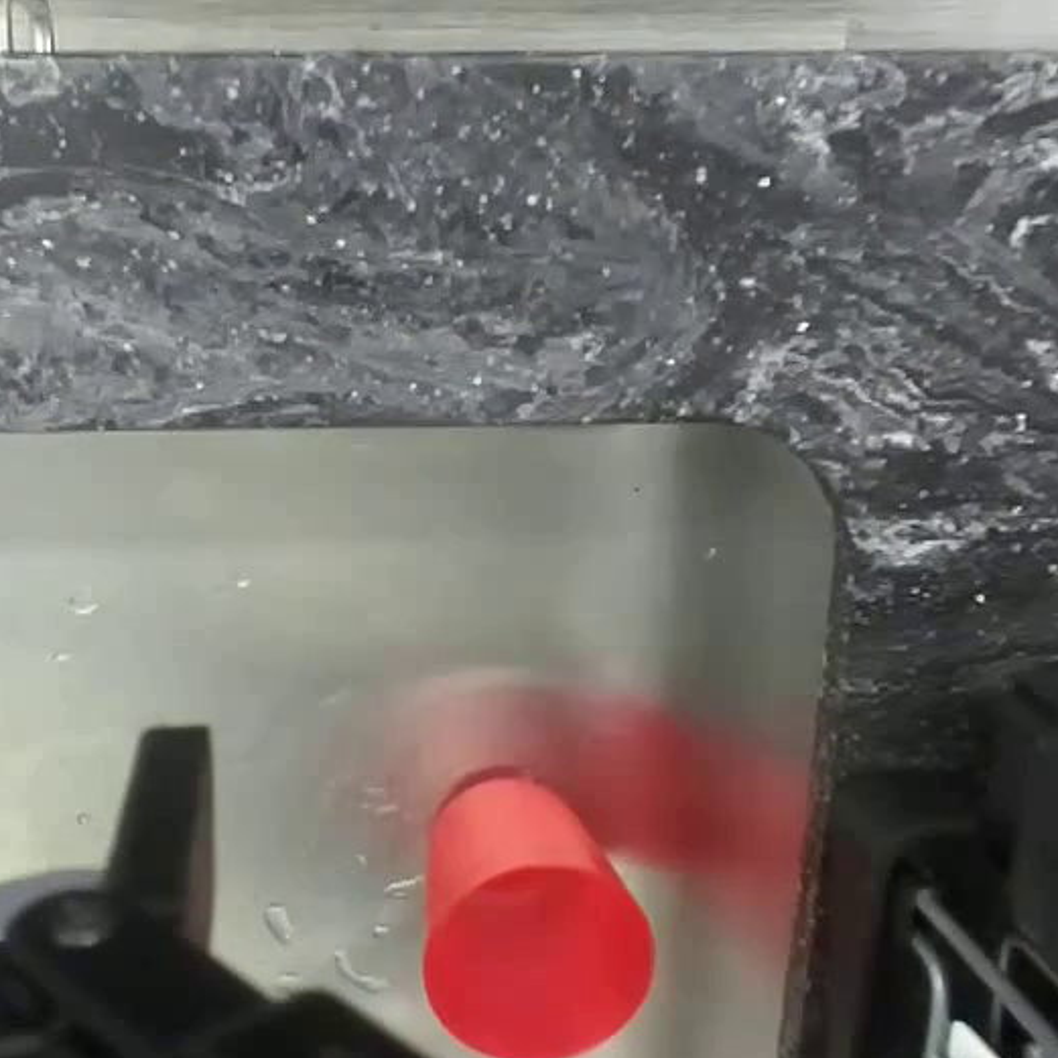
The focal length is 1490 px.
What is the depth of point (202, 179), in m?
0.334
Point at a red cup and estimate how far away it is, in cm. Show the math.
Position in the image: (539, 935)
Edge pixels: (425, 916), (646, 916)
Span in pixels = 646 - 425 = 221 px
Real span ~ 7.2 cm
Distance = focal length * real span / span in pixels = 1490 * 7.2 / 221 = 48.5 cm
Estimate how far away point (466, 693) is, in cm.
54.8
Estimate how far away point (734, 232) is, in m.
0.348
